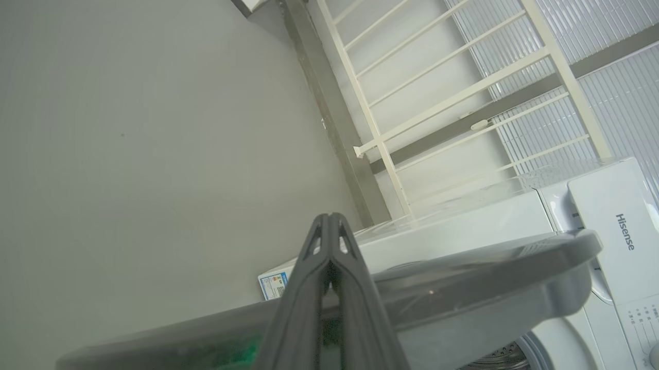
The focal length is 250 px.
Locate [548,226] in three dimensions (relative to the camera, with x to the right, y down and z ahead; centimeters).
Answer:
(34.3, 4.6, 38.1)

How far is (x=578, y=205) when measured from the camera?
36.8 centimetres

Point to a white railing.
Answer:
[463, 97]

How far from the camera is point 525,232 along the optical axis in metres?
0.39

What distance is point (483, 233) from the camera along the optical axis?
42.7cm

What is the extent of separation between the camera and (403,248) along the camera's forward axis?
473 mm

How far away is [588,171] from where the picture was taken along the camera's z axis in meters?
0.38

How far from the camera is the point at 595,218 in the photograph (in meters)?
0.36

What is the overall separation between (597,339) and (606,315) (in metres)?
0.04

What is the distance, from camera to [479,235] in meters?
0.43

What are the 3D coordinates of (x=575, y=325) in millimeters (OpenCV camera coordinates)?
(387, 202, 373)

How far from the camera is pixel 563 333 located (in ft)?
1.25
